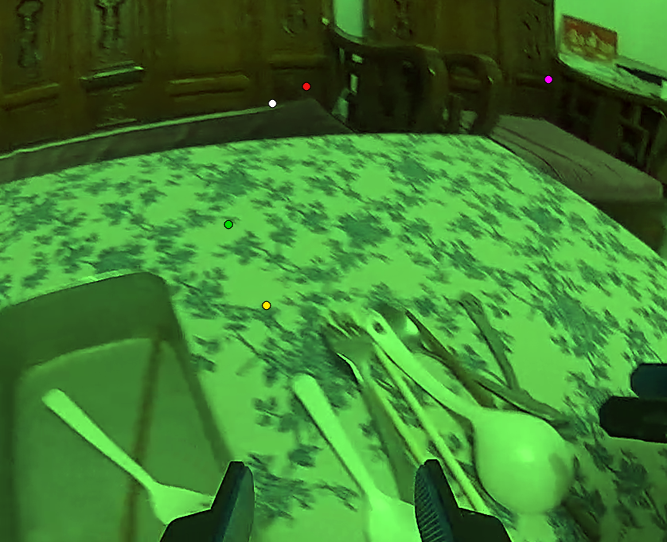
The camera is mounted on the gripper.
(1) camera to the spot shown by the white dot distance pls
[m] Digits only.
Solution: 1.266
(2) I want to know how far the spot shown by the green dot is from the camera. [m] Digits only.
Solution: 0.465
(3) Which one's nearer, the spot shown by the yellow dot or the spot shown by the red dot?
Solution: spot shown by the yellow dot
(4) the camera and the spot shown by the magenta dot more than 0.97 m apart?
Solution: yes
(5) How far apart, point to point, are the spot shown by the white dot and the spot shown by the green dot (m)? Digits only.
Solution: 0.903
